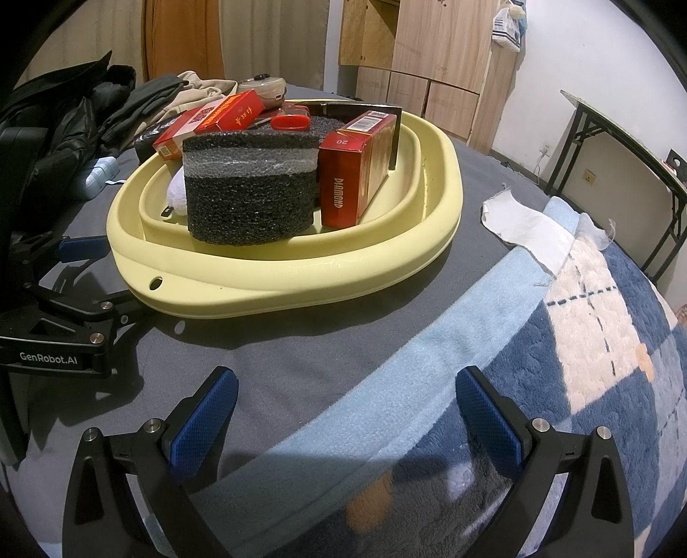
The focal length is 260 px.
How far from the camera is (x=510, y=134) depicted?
1344 mm

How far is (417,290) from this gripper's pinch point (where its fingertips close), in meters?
0.054

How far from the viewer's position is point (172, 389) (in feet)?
0.335

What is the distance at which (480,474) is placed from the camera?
7.8 centimetres

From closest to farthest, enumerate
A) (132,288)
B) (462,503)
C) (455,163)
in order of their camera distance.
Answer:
1. (462,503)
2. (132,288)
3. (455,163)

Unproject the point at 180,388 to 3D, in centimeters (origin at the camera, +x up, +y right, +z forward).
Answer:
(-4.6, -7.9, 10.3)

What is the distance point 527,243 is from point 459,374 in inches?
4.73

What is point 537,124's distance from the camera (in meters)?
1.135

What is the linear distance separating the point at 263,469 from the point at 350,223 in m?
0.126

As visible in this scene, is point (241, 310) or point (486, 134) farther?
point (486, 134)

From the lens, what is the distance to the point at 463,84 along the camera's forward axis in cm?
107.3

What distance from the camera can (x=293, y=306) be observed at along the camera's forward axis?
10.5cm

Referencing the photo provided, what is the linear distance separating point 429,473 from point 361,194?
0.443 ft

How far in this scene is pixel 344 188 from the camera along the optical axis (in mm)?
128

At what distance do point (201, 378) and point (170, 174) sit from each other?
0.182m

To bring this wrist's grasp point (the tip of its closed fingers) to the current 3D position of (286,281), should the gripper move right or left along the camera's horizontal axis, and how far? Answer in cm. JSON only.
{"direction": "left", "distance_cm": 2.4}

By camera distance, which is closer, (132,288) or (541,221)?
(132,288)

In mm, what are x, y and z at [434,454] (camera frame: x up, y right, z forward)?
(-63, 35, 85)

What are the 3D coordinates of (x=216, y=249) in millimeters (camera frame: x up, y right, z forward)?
(20, -61, 113)

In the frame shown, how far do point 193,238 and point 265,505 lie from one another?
125 mm

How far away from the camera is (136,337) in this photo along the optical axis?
0.381ft

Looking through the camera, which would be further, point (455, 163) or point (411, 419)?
point (455, 163)

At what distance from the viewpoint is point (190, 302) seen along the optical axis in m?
0.095

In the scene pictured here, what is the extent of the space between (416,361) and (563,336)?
100 mm

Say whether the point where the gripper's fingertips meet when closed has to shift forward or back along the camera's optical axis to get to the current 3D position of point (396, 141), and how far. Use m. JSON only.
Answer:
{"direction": "forward", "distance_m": 0.049}

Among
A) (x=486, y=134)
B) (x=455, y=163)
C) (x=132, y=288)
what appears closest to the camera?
(x=132, y=288)

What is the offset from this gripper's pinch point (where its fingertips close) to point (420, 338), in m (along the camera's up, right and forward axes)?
(0.016, 0.032, -0.014)
